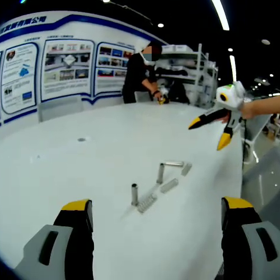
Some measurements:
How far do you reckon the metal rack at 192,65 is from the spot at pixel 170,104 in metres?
2.47 m

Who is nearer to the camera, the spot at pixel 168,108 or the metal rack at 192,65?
the spot at pixel 168,108

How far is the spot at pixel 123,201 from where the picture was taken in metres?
0.24 m

